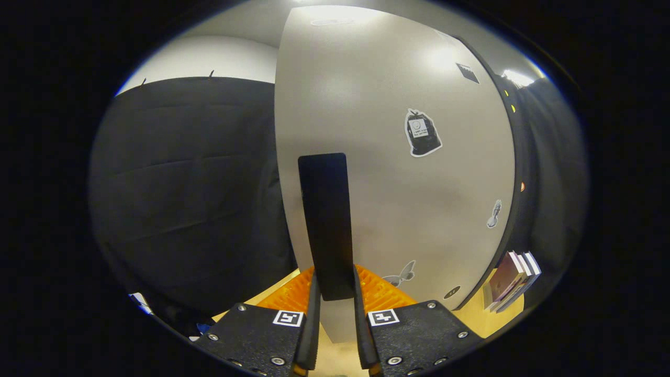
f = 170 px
(1) Tell me how far into the scene the point at x=415, y=159 sits, measured from the camera.
Solution: 5.9 inches
(2) Tell me how far into the scene the point at x=323, y=68 sits, measured from the camera.
Solution: 4.9 inches
(3) how far the point at x=323, y=68 from the point at x=415, y=159
Solution: 5.5 inches
